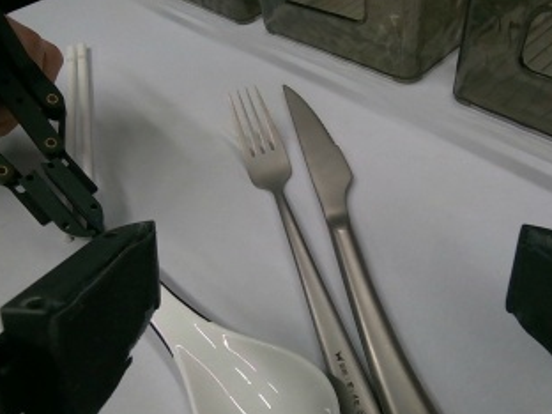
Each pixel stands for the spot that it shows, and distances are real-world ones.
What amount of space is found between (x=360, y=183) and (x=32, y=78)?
6.52 inches

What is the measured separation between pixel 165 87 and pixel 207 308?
0.633 ft

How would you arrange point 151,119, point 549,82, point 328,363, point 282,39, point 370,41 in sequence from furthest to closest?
point 282,39 → point 151,119 → point 370,41 → point 549,82 → point 328,363

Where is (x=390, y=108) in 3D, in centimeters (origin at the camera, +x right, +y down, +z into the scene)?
(6.8, -5.8, 22.6)

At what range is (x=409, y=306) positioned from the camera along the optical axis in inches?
5.83

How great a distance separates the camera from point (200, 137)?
0.805ft

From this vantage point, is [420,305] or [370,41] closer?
[420,305]

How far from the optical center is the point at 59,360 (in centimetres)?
5.8

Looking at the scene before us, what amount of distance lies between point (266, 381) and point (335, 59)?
218mm

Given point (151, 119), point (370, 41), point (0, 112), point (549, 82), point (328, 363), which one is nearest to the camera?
point (328, 363)

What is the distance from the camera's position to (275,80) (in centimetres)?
27.1

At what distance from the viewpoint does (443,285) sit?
0.494 feet

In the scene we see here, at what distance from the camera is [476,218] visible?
0.167 metres

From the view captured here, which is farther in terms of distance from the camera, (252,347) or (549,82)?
(549,82)

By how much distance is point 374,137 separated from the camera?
0.213 metres

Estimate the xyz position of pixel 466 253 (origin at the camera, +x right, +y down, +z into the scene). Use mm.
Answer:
(80, 20, 157)

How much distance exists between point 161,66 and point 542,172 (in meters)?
0.279

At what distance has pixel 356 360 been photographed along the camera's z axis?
13.9cm

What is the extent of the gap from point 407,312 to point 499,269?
0.137 ft

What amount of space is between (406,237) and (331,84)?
5.12 inches

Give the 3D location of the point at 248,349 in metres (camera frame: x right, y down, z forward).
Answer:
(-0.010, 0.055, 0.150)

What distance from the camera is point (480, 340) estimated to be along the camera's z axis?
5.30 inches
